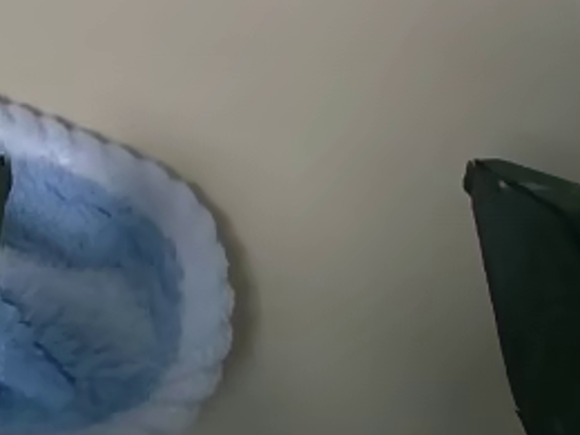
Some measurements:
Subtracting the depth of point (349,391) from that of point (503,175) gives -45 mm.
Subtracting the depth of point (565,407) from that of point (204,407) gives 60 mm.
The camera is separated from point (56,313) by 152 mm.
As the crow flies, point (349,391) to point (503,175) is 60 mm.
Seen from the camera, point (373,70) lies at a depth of 166 mm.
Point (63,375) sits 153 mm from the camera.
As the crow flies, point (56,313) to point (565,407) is 85 mm.
